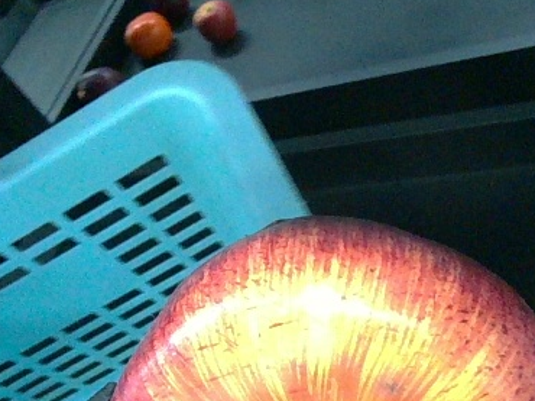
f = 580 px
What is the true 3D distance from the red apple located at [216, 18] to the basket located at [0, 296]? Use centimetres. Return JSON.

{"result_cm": 81.2}

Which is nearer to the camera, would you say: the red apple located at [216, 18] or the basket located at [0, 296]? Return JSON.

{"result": "basket"}

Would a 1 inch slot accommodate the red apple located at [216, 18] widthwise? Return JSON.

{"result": false}

